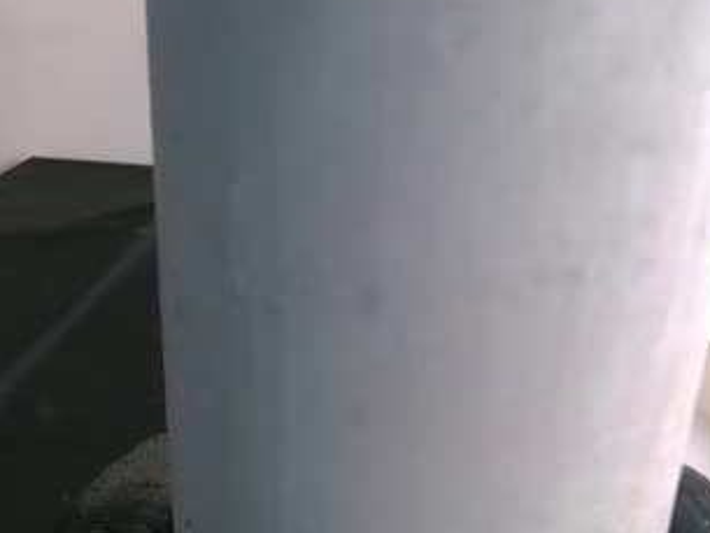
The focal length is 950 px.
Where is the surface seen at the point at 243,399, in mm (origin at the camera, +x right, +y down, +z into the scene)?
(-7, 8, 56)

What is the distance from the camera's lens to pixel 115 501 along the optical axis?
7.2cm

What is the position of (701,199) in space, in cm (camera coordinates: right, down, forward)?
(2.0, -0.4, 5.6)

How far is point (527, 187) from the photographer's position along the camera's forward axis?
5.2cm

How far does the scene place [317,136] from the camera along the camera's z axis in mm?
52

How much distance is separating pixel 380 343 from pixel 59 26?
0.796 meters

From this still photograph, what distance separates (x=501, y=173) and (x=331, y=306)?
1.2 centimetres

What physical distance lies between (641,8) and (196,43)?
25 millimetres

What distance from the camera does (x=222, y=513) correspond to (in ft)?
0.190

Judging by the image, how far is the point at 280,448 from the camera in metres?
0.055

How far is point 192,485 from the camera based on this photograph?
0.197ft

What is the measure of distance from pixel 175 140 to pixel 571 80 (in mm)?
23

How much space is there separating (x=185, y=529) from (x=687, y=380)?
0.111ft

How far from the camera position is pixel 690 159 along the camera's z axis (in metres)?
0.054

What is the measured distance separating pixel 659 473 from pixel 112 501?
41 mm

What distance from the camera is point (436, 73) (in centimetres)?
5.1

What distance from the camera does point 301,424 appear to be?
0.178 feet

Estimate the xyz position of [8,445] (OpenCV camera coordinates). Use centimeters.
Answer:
(-13.5, 7.0, 35.3)
